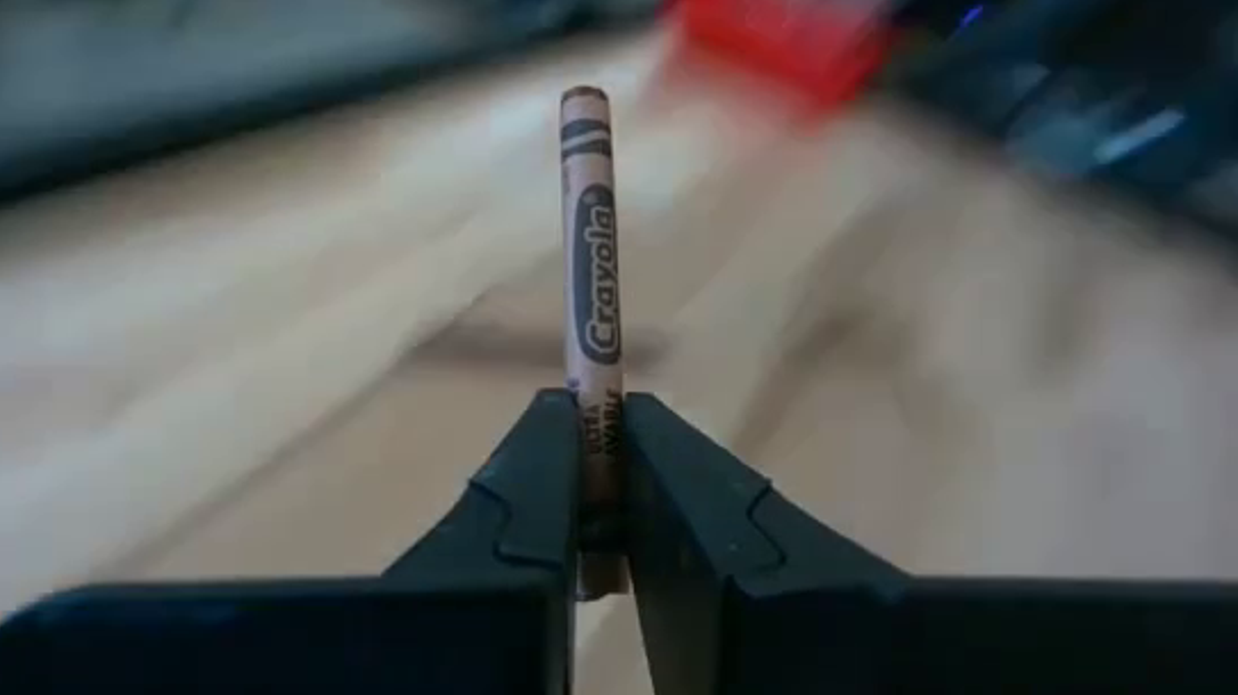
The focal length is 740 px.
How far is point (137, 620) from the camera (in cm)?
3.5
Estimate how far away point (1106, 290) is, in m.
0.40
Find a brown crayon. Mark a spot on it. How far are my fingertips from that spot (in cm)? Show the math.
Where the fingertips would meet: pixel (601, 427), depth ≈ 11.0 cm
Brown crayon: pixel (589, 213), depth ≈ 10.7 cm
Forward = object depth − fingertip depth = 10.7 − 11.0 = -0.3 cm
Right of the fingertips ≈ -0.2 cm
Down from the fingertips ≈ -3.1 cm
Distance = √(forward² + right² + down²) = √((-0.3)² + (-0.2)² + (-3.1)²) = 3.1 cm
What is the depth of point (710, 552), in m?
0.06
